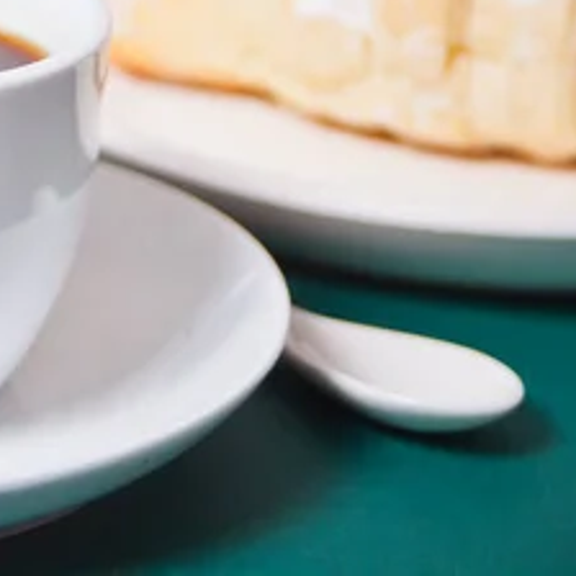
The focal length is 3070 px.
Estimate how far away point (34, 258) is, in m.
0.476
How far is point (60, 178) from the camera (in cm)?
47.4
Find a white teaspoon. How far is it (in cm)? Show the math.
Location: (402, 374)
Endpoints: (289, 343), (518, 405)
Span in pixels = √((518 − 289)² + (405 − 343)²) = 237 px
Actual span ≈ 3.9 cm
Depth = focal length × actual span / span in pixels = 3070 × 3.9 / 237 = 50.5 cm
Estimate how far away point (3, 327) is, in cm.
47.8
